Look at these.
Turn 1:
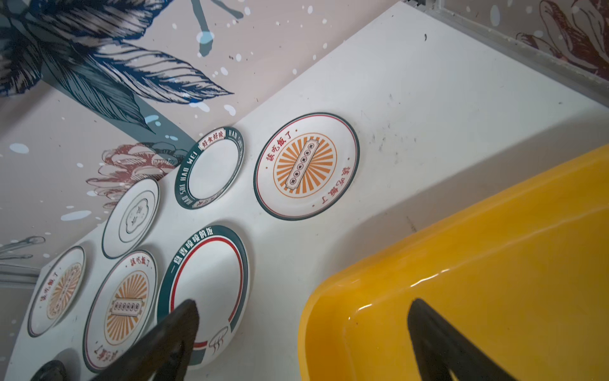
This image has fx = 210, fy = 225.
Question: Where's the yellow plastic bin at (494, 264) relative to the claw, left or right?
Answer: right

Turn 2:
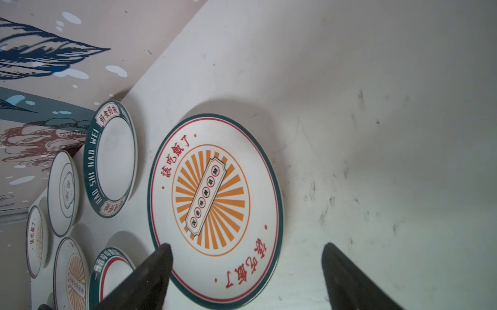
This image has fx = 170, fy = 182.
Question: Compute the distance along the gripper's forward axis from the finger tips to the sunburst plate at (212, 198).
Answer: ~3.5 inches

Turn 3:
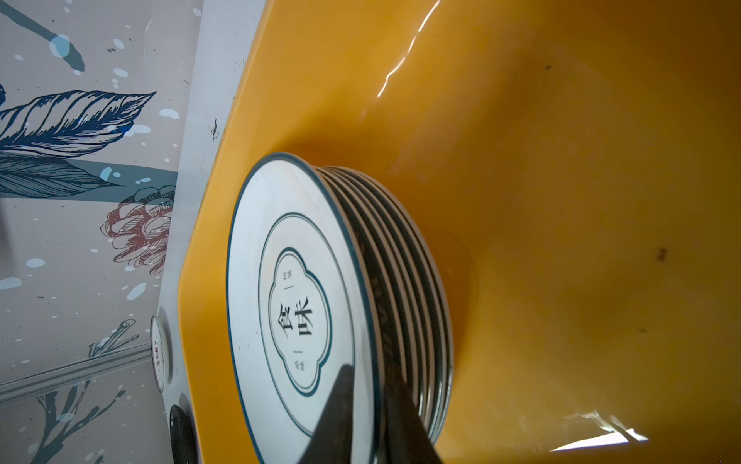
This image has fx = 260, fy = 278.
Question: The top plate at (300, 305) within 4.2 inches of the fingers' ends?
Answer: yes

